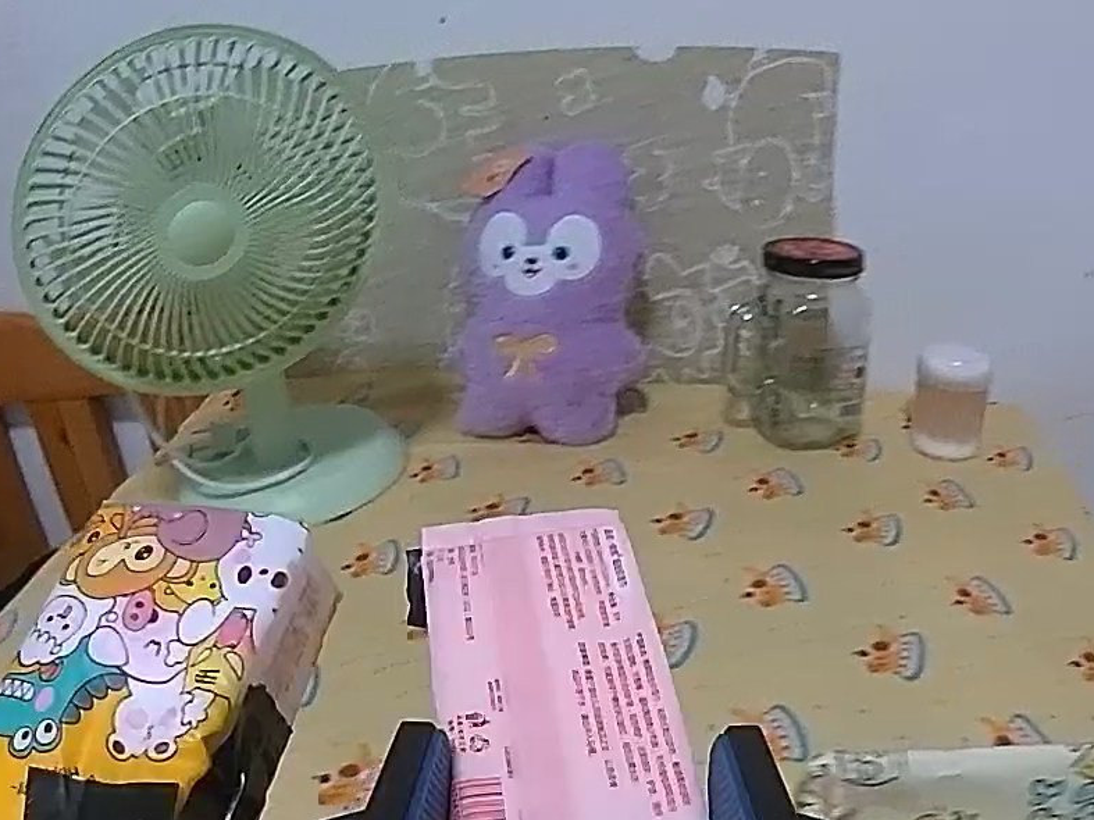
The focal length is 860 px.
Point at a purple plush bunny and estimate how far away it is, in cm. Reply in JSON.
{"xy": [551, 352], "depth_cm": 59.6}
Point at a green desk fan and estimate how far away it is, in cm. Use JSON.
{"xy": [195, 195], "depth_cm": 39.2}
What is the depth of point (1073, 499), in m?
0.53
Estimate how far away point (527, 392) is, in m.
0.61
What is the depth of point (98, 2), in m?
0.57
